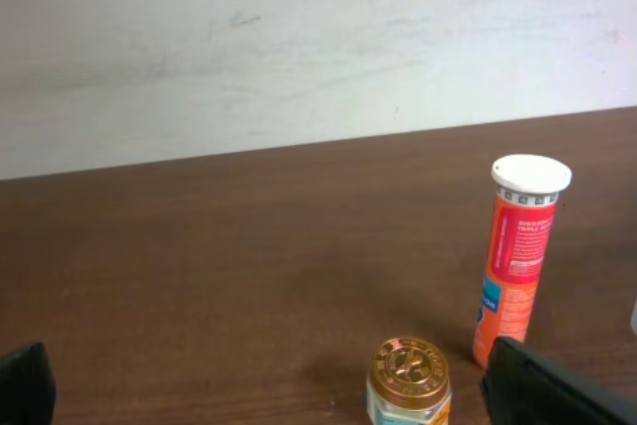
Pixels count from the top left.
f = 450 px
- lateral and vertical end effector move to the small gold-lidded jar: Right by 0.067 m / down by 0.102 m
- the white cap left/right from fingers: Right by 0.125 m
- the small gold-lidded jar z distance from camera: 0.222 m
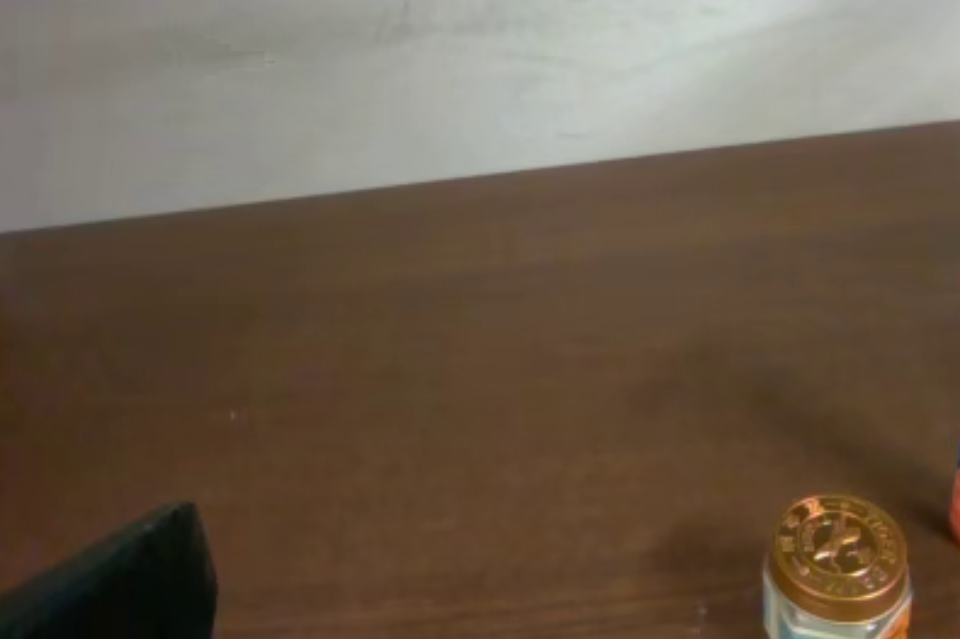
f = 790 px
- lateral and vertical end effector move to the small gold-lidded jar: Right by 0.066 m / down by 0.104 m
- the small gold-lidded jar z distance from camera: 0.219 m
